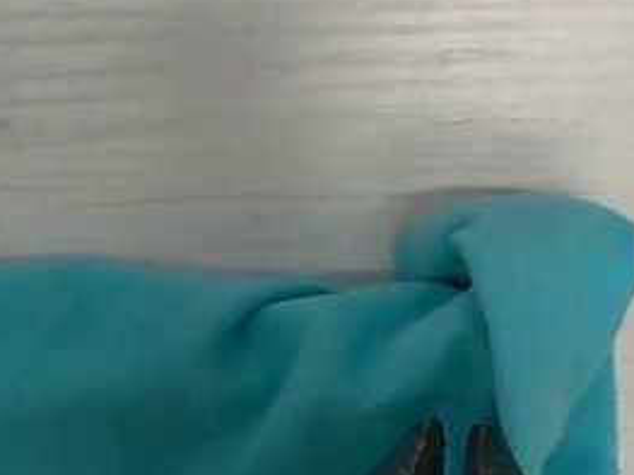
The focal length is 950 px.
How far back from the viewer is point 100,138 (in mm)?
175

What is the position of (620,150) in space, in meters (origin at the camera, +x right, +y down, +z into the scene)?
(0.060, -0.017, 0.182)

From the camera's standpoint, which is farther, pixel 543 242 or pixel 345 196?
pixel 345 196

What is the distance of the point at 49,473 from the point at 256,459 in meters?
0.04

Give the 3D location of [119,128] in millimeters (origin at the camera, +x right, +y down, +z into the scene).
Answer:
(-33, -18, 175)

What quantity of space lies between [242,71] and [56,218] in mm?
41

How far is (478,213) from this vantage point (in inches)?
6.16

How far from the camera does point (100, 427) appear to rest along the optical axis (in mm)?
167

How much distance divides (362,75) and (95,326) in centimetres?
6.4

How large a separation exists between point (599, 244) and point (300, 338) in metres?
0.05

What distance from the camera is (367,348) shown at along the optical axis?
6.15 inches

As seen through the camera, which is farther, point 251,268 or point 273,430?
point 251,268

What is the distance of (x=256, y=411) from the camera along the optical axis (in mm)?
163

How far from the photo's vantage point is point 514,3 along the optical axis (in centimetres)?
17.6

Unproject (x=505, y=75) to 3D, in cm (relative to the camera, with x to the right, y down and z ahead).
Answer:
(3.5, -3.0, 17.8)

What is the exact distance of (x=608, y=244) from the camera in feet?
0.49

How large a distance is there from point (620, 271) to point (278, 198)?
6.4 cm

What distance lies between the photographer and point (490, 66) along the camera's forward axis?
17.8 centimetres

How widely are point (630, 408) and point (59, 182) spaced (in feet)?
0.39

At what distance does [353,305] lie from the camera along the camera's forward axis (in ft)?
0.52

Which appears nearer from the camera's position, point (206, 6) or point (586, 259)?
point (586, 259)
